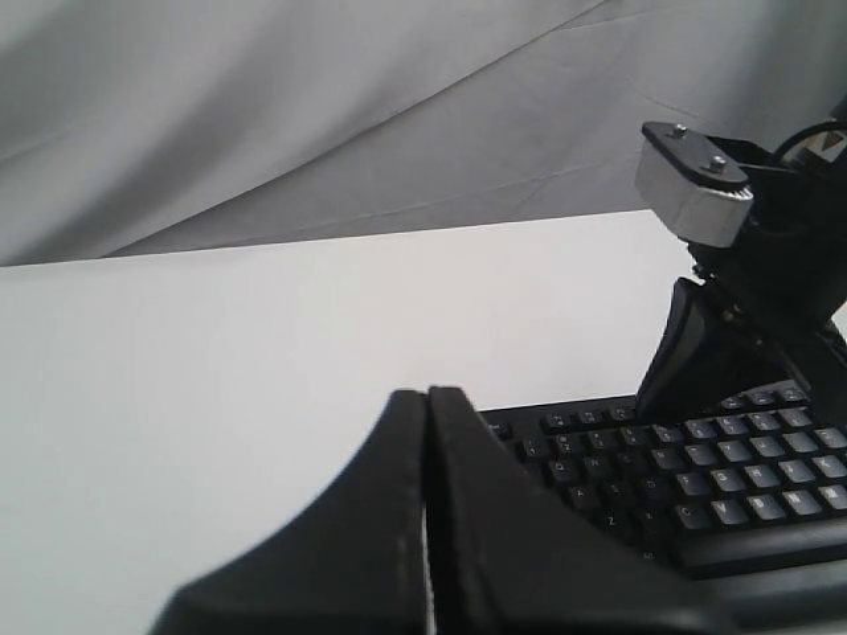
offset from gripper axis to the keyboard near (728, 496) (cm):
right by 15.5; down by 14.6
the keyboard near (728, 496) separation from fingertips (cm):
27.7
